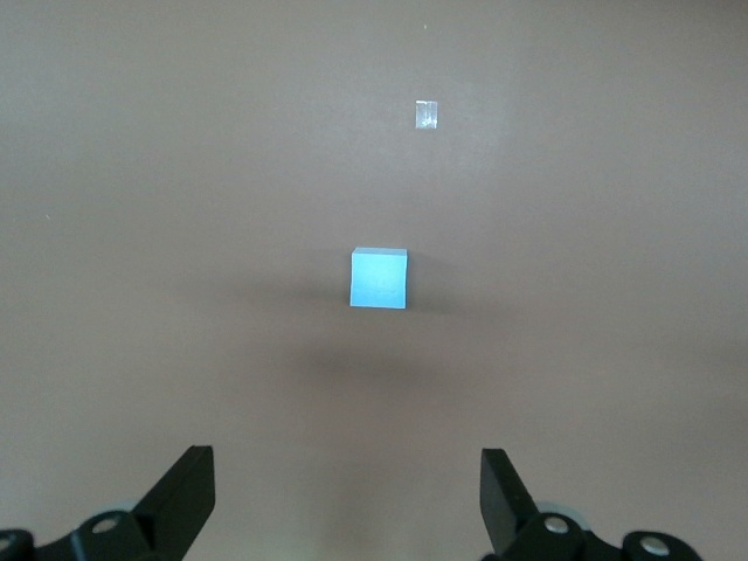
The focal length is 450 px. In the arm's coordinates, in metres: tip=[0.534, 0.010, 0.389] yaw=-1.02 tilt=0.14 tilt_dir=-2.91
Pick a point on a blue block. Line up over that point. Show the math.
Blue block: pixel (378, 268)
Spot straight below the gripper: (381, 274)
Offset right in the image: about -0.004 m
Offset up in the image: about 0.006 m
Image right, in the arm's axes = (cos(yaw), sin(yaw)) = (cos(-1.02), sin(-1.02)) = (0.523, -0.852)
Image up, in the arm's axes = (-sin(yaw), cos(yaw)) = (0.852, 0.523)
Move = offset right * image right + offset up * image up = -0.004 * (0.523, -0.852) + 0.006 * (0.852, 0.523) = (0.003, 0.007) m
New position = tip + move = (0.534, 0.010) + (0.003, 0.007) = (0.537, 0.017) m
Length of the move = sqrt(0.003^2 + 0.007^2) = 0.008 m
Already lined up (within 0.02 m)? 0.008 < 0.02, so yes
